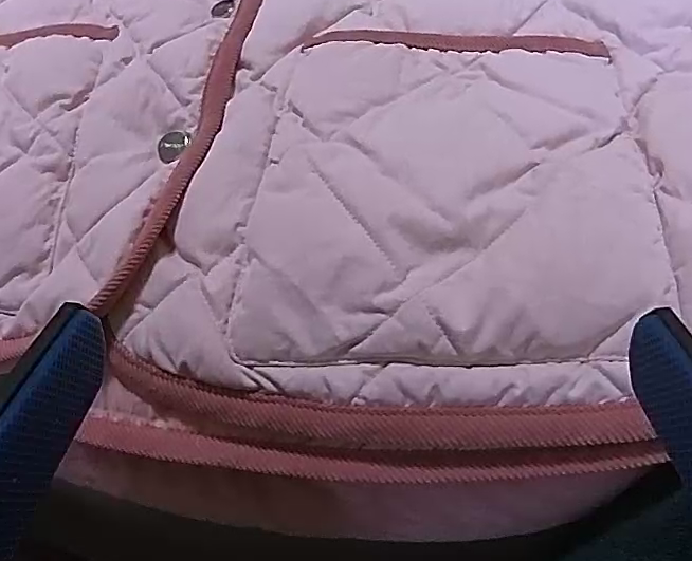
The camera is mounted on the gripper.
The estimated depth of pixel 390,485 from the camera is 0.21 m.
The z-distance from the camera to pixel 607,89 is 0.25 m.
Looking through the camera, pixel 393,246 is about 0.22 m away.
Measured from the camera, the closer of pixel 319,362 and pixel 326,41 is pixel 319,362.
